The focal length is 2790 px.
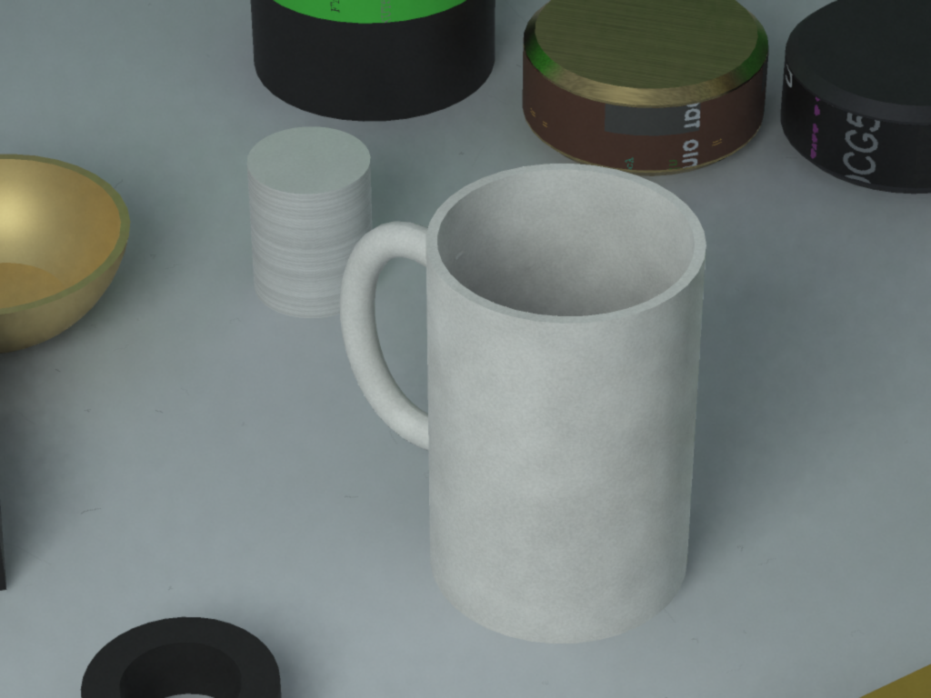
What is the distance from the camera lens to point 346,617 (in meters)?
0.778

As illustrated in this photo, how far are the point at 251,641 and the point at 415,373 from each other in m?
0.149

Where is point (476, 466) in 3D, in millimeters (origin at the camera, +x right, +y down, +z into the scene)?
(3, 31, 742)

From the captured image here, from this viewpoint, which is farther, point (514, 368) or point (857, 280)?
point (857, 280)

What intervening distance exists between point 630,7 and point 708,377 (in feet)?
0.563

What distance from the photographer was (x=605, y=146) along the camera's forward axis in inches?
37.26

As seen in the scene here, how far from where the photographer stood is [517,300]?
783mm

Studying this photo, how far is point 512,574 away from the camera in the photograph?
2.484ft

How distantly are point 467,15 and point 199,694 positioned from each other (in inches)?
12.40

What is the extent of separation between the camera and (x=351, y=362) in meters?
0.798

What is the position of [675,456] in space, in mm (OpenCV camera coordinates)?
(56, 29, 749)

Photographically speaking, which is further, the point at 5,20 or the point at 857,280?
the point at 5,20

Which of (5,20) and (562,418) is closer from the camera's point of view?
(562,418)

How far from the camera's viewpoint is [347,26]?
0.961 m

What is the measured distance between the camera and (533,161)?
96.3cm

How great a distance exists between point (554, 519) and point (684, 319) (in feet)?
0.215

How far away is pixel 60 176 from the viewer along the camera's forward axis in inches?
35.58

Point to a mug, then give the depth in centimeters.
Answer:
(548,395), 71.7 centimeters
